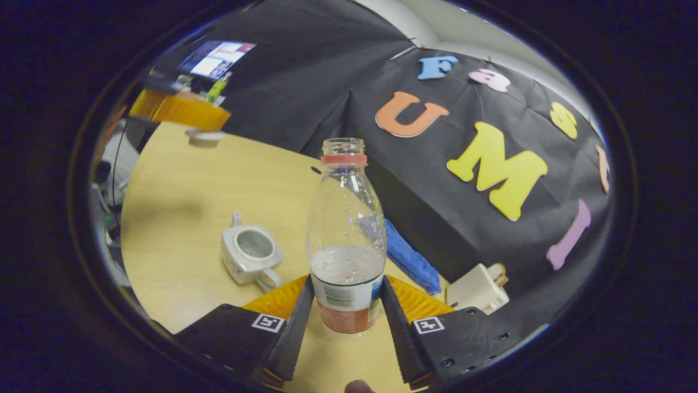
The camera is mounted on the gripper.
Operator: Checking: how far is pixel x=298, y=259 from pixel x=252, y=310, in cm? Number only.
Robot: 23.1
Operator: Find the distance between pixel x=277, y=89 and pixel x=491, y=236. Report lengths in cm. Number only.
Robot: 122.9
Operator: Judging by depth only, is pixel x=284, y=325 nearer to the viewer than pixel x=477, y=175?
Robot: Yes.
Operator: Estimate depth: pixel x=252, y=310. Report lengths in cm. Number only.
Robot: 7.0
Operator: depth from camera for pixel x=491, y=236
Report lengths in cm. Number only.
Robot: 44.2
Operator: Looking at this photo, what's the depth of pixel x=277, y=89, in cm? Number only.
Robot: 71.9
